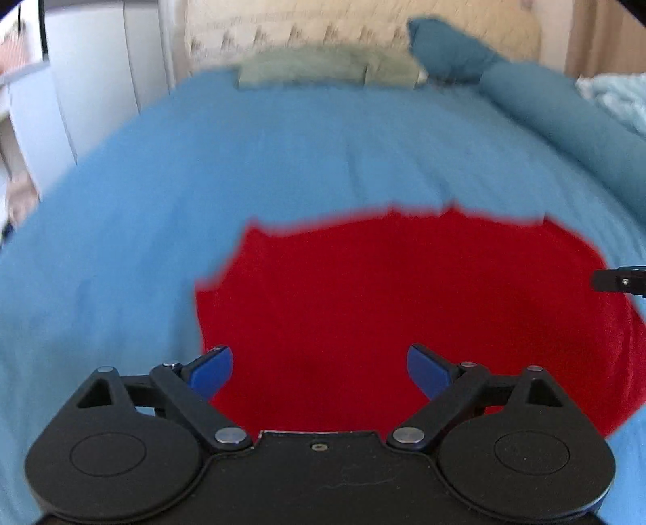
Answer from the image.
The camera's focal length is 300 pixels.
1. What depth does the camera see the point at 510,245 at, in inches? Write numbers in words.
Eleven inches
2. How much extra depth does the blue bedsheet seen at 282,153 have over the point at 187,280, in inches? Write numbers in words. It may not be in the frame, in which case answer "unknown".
Seven inches
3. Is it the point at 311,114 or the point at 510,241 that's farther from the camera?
The point at 311,114
